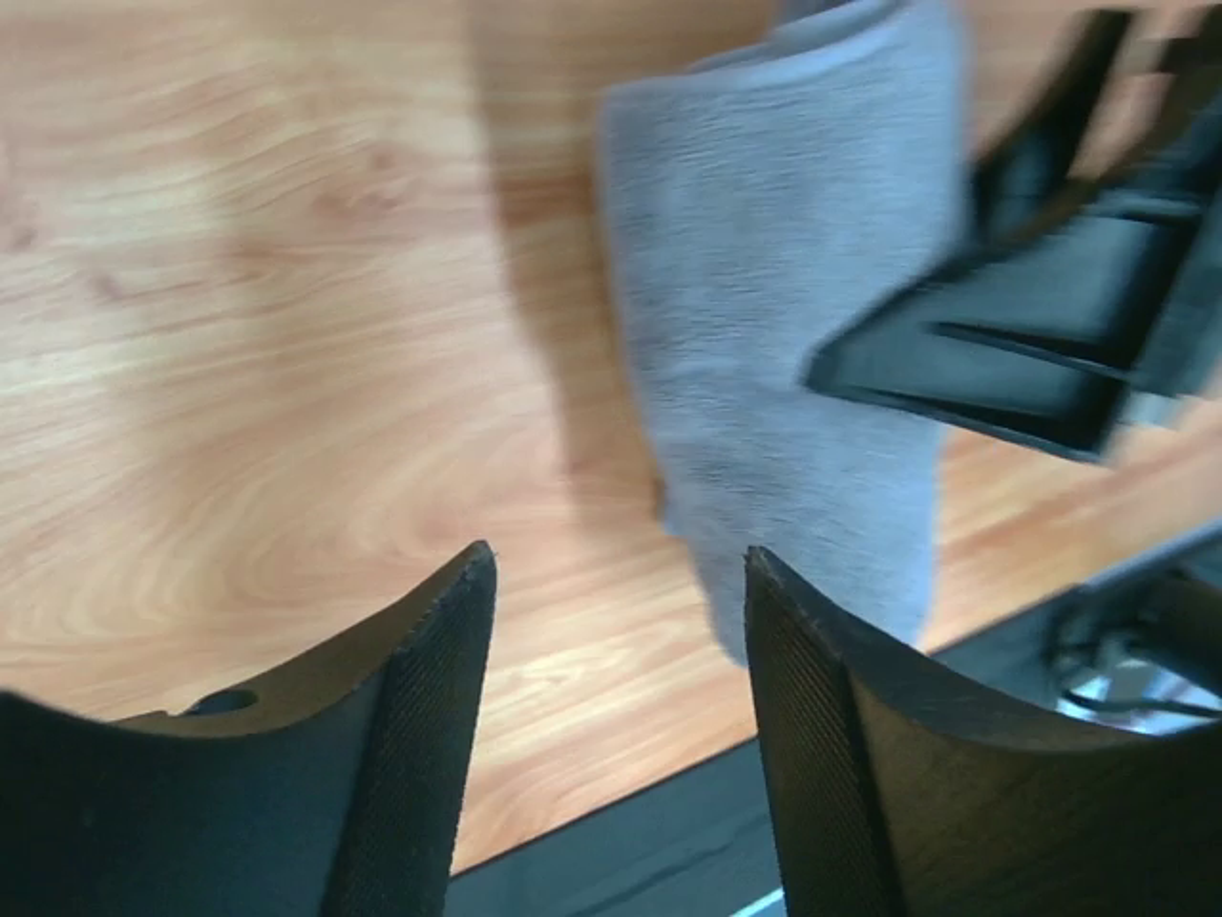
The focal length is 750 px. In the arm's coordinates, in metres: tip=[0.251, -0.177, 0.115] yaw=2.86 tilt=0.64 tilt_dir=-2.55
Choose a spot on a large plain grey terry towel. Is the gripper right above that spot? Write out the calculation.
Large plain grey terry towel: at (783, 180)
Spot straight below the gripper: (474, 408)
Offset right in the picture ≈ 0.057 m
Offset up in the picture ≈ 0.072 m
Picture right, in the arm's axes = (cos(yaw), sin(yaw)) = (cos(2.86), sin(2.86)) = (-0.961, 0.278)
Picture up, in the arm's axes = (-sin(yaw), cos(yaw)) = (-0.278, -0.961)
Move = offset right · picture right + offset up · picture up = 0.057 · (-0.961, 0.278) + 0.072 · (-0.278, -0.961) = (-0.075, -0.053) m
Goal = tip + move = (0.251, -0.177) + (-0.075, -0.053) = (0.176, -0.230) m
Distance to move = √((-0.075)² + (-0.053)²) = 0.092 m
Lined up (within 0.02 m)? 0.092 ≥ 0.02, so no
